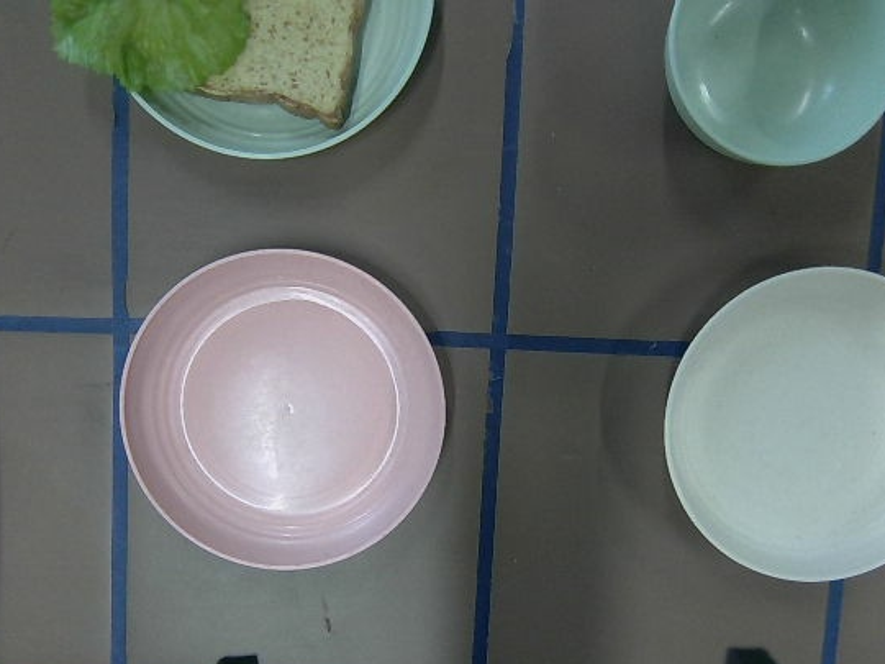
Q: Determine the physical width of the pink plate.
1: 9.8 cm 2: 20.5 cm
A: 2
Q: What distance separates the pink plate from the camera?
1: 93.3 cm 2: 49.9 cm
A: 2
